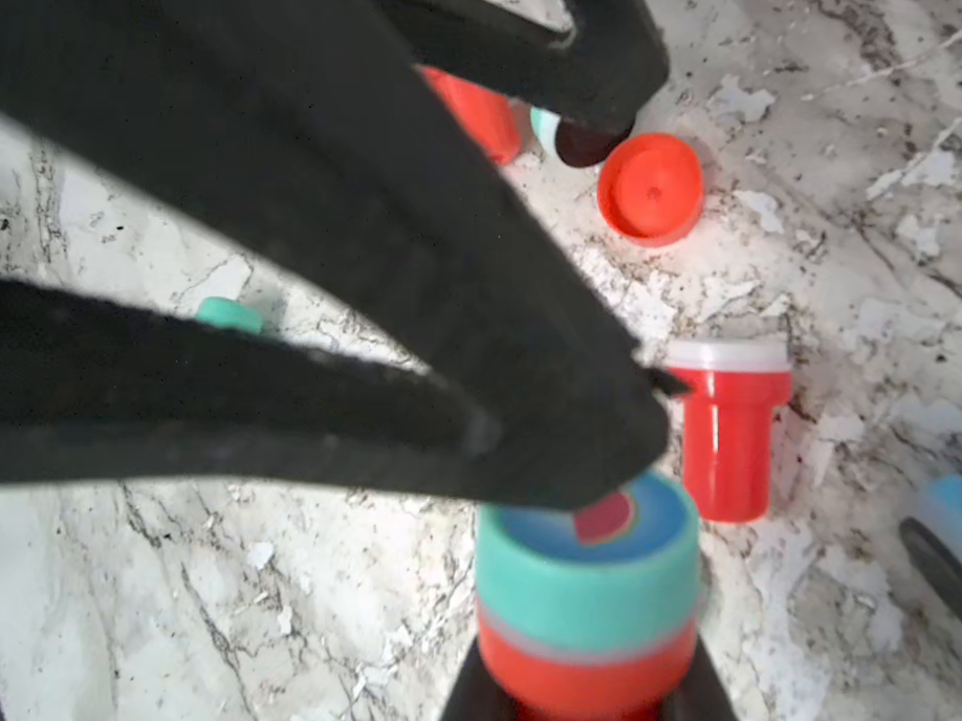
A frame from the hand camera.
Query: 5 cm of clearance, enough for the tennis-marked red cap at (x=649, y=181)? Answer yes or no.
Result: yes
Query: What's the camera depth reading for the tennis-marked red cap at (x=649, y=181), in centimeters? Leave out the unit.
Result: 17.8
